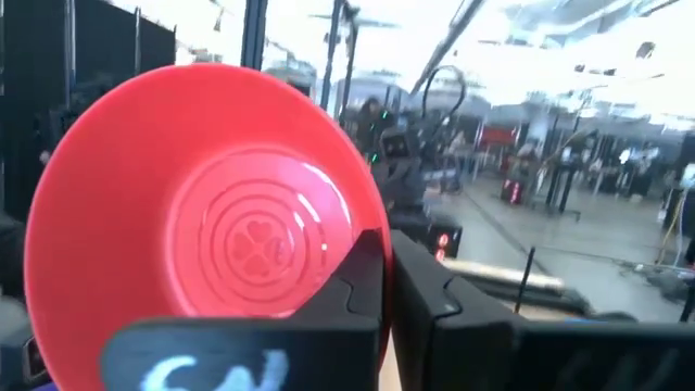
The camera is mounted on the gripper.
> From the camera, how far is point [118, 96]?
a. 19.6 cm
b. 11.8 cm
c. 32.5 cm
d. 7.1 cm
b
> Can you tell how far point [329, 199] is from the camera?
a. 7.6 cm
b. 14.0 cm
b
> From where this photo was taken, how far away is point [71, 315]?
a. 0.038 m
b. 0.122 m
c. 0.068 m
b
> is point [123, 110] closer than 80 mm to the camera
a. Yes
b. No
b
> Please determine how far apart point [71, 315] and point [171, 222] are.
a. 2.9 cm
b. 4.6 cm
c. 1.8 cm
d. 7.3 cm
b
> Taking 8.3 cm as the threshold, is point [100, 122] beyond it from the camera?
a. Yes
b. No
a
